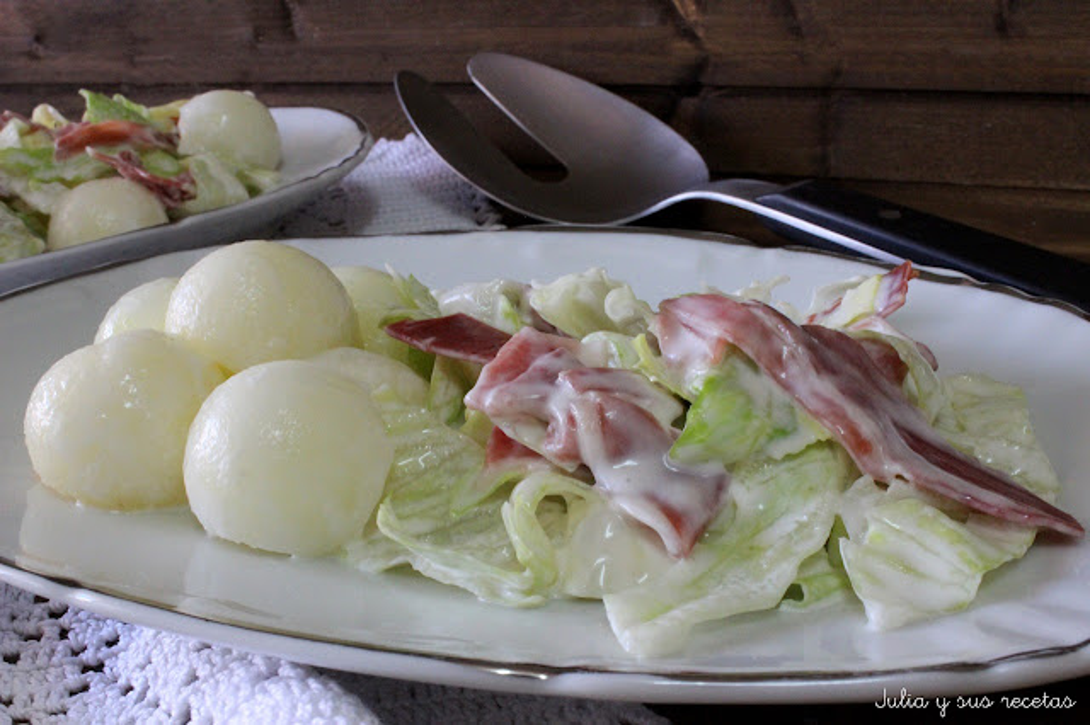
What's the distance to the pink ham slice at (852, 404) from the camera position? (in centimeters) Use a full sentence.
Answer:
The range from the camera to the pink ham slice at (852, 404) is 30.8 cm.
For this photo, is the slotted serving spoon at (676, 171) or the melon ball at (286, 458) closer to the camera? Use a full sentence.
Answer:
Between the slotted serving spoon at (676, 171) and the melon ball at (286, 458), the one that comes first in depth is the melon ball.
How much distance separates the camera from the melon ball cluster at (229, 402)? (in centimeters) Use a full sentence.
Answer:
Looking through the camera, the melon ball cluster at (229, 402) is about 32.3 cm away.
